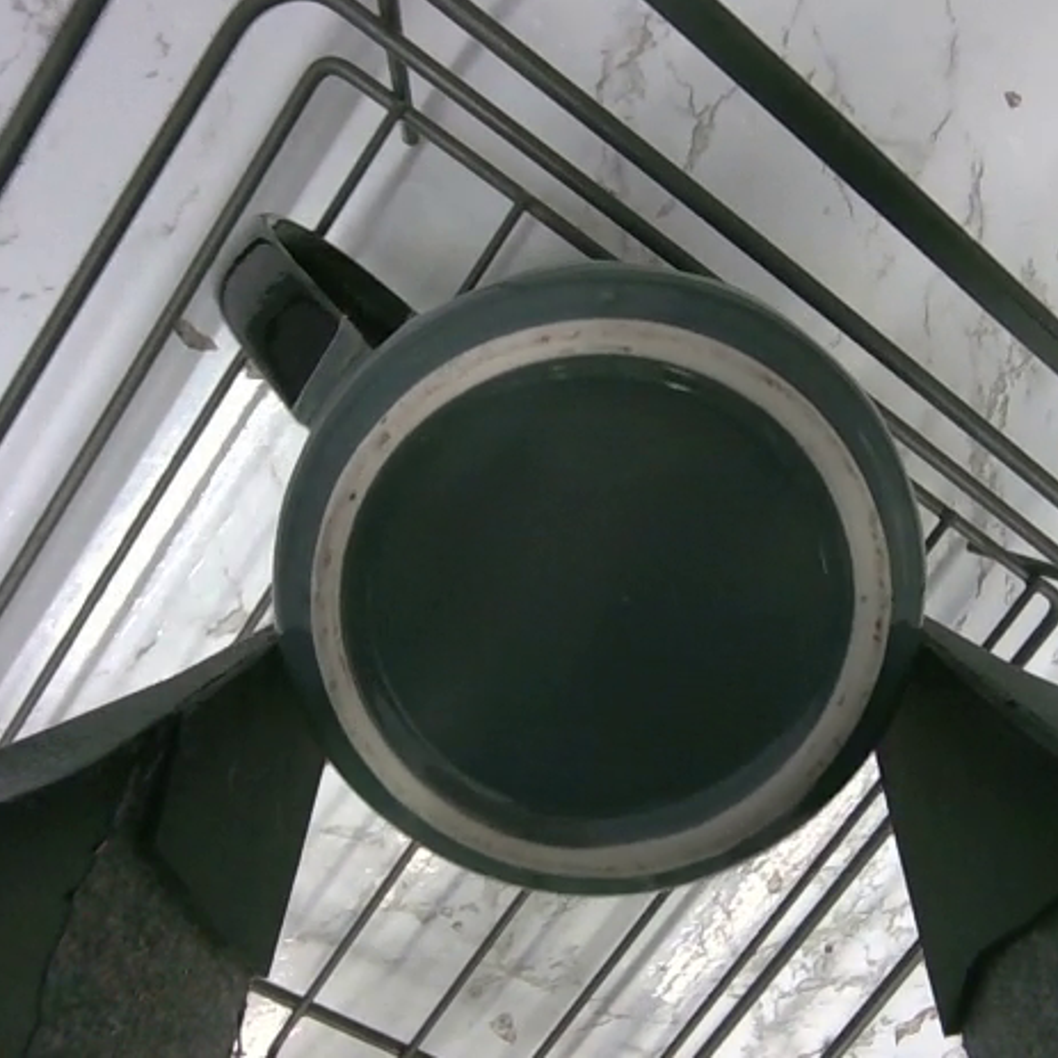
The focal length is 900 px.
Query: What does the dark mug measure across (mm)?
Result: 84 millimeters
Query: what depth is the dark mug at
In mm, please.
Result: 116 millimeters
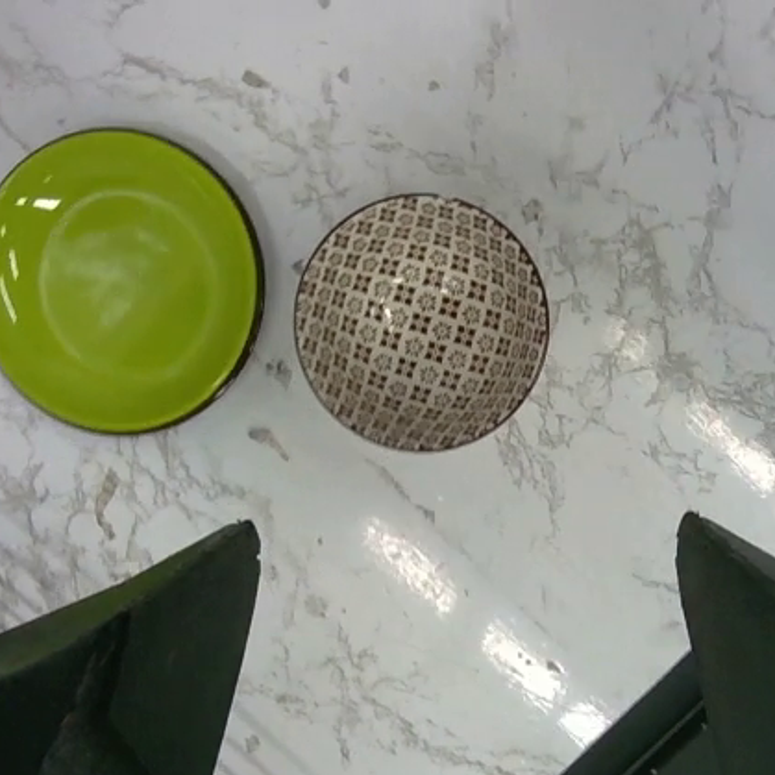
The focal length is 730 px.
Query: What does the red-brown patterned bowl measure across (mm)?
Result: 115 millimeters
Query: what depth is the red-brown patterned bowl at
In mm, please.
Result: 298 millimeters
